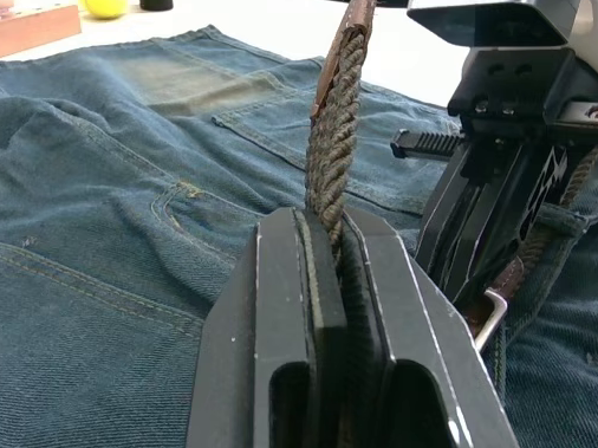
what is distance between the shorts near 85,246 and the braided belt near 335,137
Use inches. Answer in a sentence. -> Going straight from the shorts near 85,246 to the braided belt near 335,137 covers 6.8 inches.
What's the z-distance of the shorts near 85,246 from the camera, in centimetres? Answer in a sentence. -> The shorts near 85,246 lies at roughly 22.1 centimetres from the camera.
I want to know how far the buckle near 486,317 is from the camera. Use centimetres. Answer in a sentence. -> From the viewpoint of this photo, the buckle near 486,317 is 17.9 centimetres away.
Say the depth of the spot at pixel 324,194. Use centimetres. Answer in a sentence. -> Relative to the camera, the spot at pixel 324,194 sits at a depth of 8.6 centimetres.
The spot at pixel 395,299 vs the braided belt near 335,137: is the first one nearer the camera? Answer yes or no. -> yes
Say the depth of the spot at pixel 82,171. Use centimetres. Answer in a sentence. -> The distance between the lens and the spot at pixel 82,171 is 26.9 centimetres.
